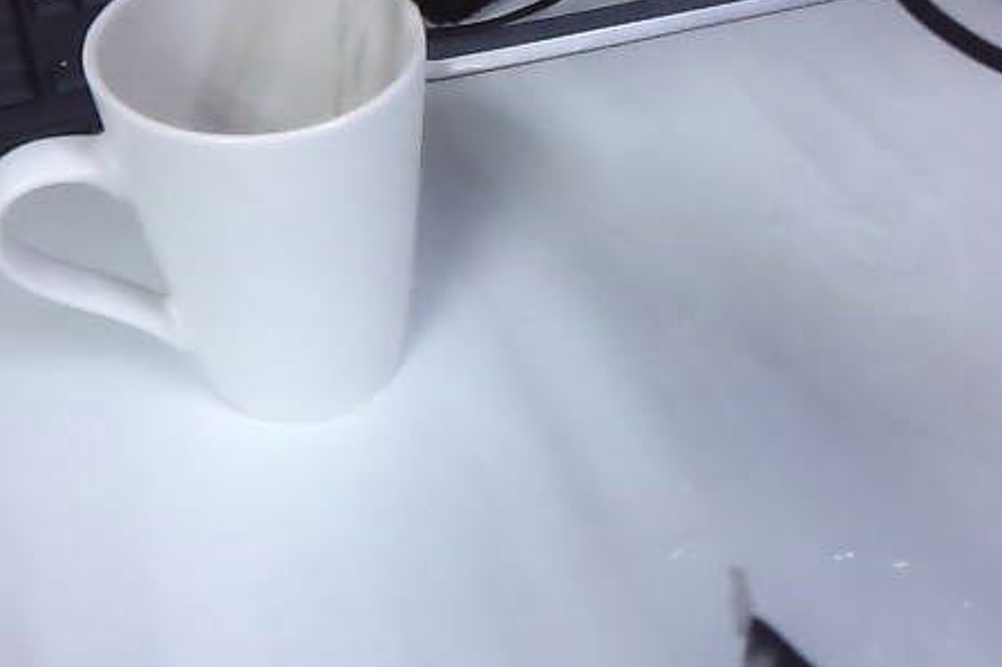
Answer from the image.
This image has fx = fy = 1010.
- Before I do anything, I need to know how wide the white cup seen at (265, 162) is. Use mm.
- 102 mm
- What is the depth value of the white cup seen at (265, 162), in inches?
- 9.3 in
